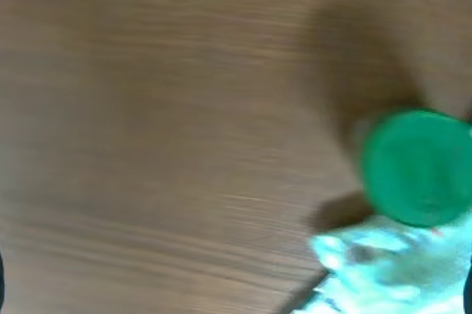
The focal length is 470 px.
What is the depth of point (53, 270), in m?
0.376
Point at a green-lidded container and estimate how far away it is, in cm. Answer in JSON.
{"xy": [421, 149], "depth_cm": 25.3}
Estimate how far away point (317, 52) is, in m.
0.337
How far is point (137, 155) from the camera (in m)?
0.360
